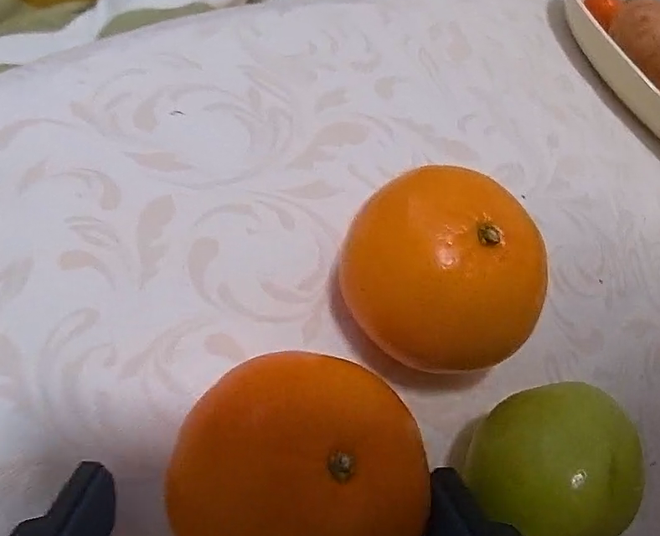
Please tell me the depth of the surface at (652, 296) as seen from the camera. Use inches. No need to be exact.

8 inches

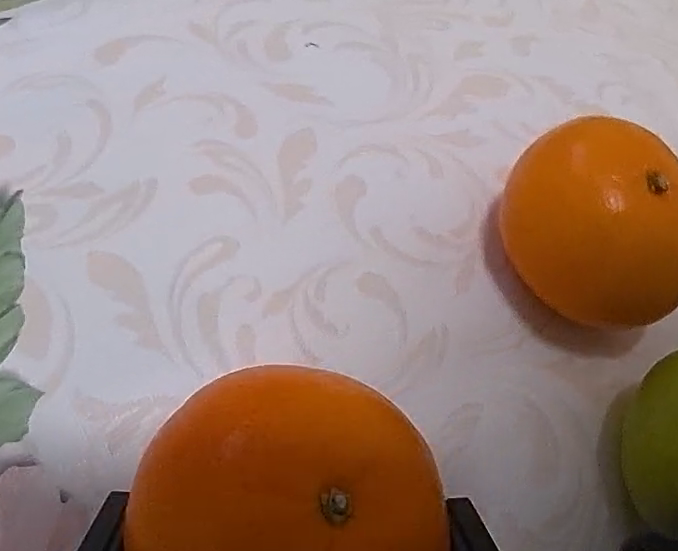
Please tell me the depth of the surface at (43, 241) as seen from the camera. Use inches. No need to be exact.

6 inches

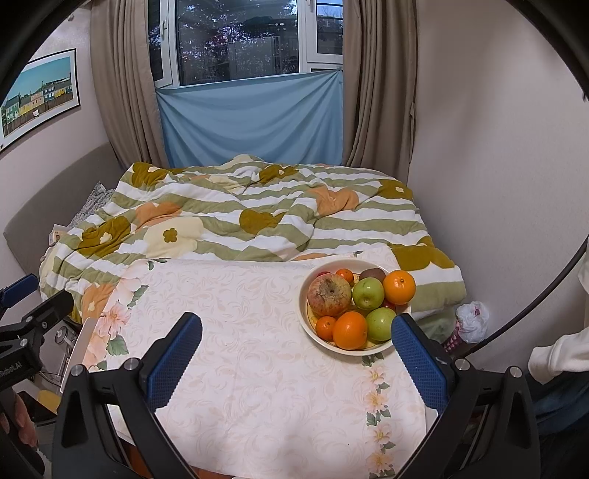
Please tell me the depth of the surface at (284, 135) as seen from the camera. Use inches. No need to be exact.

56 inches

